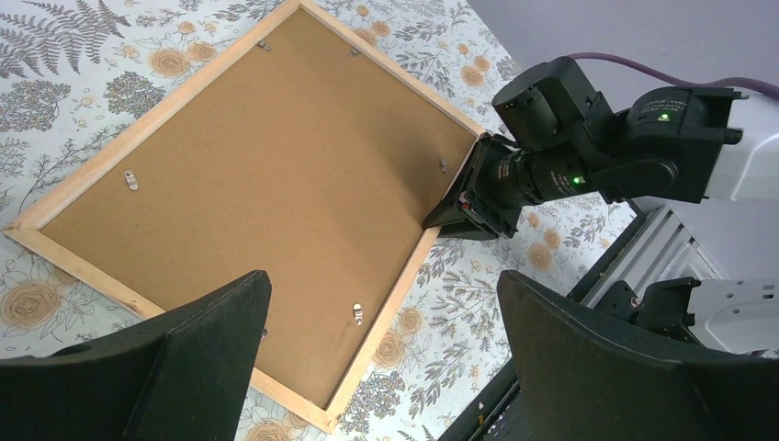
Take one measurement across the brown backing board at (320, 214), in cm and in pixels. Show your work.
Real size ≈ 30.7 cm
Endpoints: (169, 120), (403, 266)
Size in pixels = √((403 − 169)² + (266 − 120)²) = 276 px
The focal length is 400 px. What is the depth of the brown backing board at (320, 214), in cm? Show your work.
Depth = focal length × real size ÷ size in pixels = 400 × 30.7 ÷ 276 = 44.5 cm
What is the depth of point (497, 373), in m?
0.471
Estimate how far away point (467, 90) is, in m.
0.615
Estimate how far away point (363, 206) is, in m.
0.475
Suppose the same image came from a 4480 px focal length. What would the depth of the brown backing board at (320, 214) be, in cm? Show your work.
Depth = focal length × real size ÷ size in pixels = 4480 × 30.7 ÷ 276 = 498.3 cm
